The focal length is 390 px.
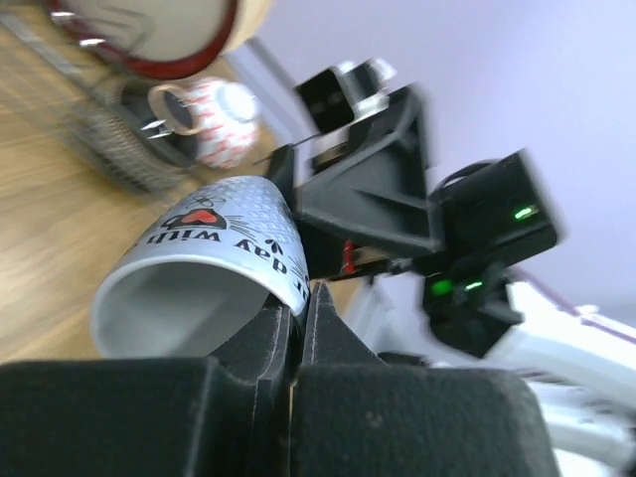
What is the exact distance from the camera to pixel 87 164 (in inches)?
14.45

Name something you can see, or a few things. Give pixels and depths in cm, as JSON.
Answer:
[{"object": "patterned mug", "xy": [224, 123], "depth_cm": 44.7}]

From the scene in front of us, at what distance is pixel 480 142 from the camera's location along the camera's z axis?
0.587 m

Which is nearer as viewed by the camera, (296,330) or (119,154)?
(296,330)

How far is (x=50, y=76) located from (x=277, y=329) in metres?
0.408

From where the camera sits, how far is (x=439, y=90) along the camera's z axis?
22.63 inches

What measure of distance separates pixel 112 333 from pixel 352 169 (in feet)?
0.372

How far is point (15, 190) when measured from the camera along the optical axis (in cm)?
30.9

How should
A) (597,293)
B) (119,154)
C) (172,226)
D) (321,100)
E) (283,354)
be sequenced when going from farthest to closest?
1. (597,293)
2. (119,154)
3. (321,100)
4. (172,226)
5. (283,354)

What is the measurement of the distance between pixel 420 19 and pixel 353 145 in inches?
16.02

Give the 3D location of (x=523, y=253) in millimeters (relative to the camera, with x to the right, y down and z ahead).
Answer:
(145, 8, 276)

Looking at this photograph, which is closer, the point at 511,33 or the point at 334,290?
the point at 511,33

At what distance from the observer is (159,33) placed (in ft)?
1.304

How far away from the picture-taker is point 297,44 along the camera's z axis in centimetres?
61.4

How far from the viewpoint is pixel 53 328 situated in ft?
0.971

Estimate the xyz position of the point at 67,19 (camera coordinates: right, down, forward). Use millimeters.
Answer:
(-254, -224, 386)

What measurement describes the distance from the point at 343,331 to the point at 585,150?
604mm

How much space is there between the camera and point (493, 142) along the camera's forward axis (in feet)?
1.910
